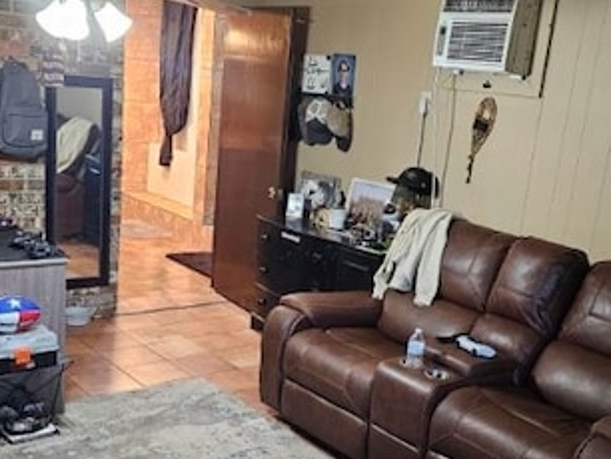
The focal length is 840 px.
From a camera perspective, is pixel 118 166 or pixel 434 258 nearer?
pixel 434 258

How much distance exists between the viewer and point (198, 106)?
7704 mm

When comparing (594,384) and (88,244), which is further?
(88,244)

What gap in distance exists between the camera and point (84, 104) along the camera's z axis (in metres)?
5.38

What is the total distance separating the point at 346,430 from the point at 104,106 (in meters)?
2.78

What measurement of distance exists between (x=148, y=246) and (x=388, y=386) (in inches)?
181

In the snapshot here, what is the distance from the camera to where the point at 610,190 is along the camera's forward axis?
12.9 feet

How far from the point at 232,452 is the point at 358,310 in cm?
100

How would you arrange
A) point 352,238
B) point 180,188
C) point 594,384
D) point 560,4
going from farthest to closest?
point 180,188 → point 352,238 → point 560,4 → point 594,384

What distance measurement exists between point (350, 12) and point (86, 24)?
2054mm

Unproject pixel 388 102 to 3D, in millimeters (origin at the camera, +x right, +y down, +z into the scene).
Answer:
(496, -751, 5094)

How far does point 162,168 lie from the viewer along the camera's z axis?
8366 millimetres

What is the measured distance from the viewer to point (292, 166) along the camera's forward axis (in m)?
5.83

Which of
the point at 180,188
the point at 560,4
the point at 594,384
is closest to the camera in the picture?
the point at 594,384

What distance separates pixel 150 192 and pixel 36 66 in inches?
140

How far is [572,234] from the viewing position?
4109 mm

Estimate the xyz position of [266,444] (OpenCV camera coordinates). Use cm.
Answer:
(-18, 100, 385)

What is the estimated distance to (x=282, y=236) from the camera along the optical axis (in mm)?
5279

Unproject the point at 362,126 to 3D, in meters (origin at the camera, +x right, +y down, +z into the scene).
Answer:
(0.35, -0.63, 5.28)

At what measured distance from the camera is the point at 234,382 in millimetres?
4651

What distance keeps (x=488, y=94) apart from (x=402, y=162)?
0.73m

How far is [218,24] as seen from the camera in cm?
741

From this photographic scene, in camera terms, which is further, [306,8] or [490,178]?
[306,8]
